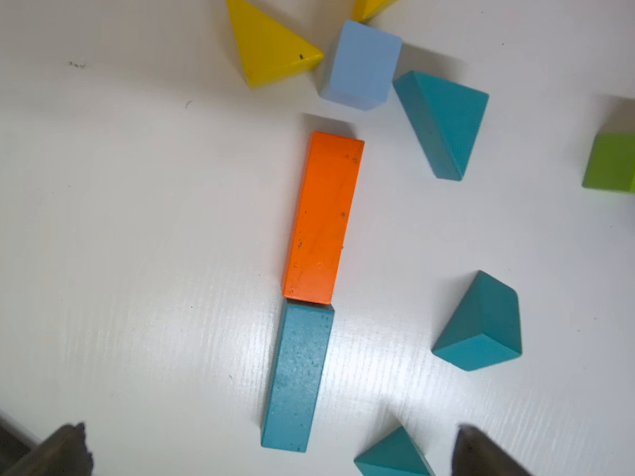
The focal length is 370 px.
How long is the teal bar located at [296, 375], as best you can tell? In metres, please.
0.090 m.
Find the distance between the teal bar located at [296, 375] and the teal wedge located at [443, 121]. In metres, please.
Close to 0.154 m.
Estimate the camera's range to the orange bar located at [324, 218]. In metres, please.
Around 0.208 m.
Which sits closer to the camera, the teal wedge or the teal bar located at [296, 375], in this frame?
It looks like the teal wedge is nearer.
